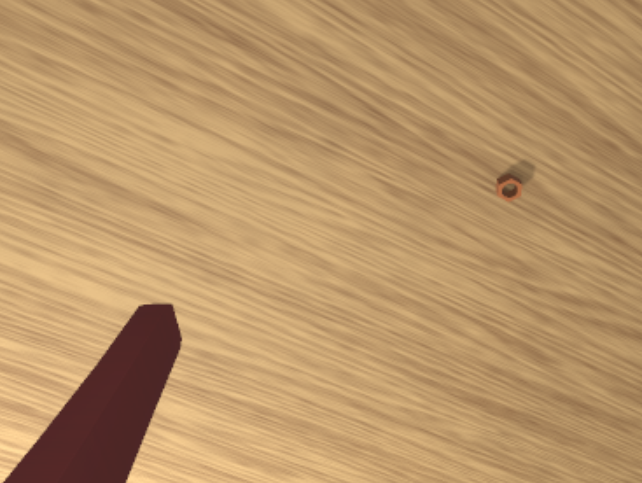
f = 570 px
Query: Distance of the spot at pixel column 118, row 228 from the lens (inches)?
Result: 13.7 in.
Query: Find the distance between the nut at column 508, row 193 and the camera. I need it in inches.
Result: 12.1 in.
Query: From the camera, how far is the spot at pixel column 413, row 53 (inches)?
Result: 10.7 in.
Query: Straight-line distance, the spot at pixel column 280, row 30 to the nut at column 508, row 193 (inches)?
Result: 5.9 in.
